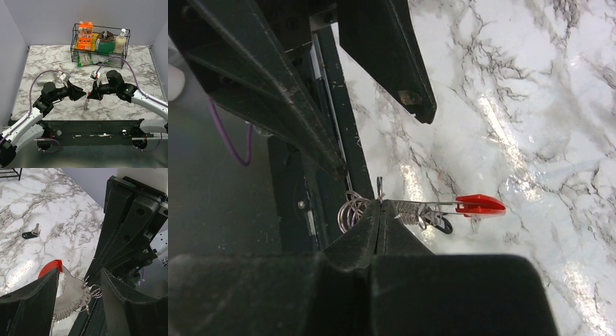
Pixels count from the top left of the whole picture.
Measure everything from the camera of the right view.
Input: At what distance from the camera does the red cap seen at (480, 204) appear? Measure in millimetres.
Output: approx. 159 mm
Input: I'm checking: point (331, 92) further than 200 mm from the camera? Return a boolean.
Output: true
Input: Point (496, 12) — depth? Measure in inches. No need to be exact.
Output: approx. 14 in
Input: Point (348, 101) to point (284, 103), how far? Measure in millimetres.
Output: approx. 330 mm
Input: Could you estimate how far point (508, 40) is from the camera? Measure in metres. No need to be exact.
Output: approx. 0.34 m
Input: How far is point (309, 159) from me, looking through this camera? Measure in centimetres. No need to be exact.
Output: approx. 42 cm
